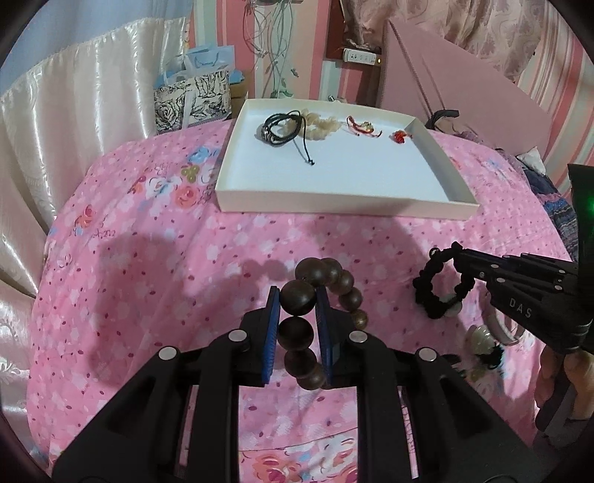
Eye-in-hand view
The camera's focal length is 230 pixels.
Say how far the small red charm at pixel 400,136 is from the shallow white tray at pixel 345,178. Roughly is fine.
Answer:
17cm
Which of the small red charm at pixel 400,136 and the point at 290,330 is at the greater distance from the camera?
Answer:
the small red charm at pixel 400,136
I want to know how far the cream scrunchie at pixel 323,125 is from the camera. Roughly is fine.
Answer:
32cm
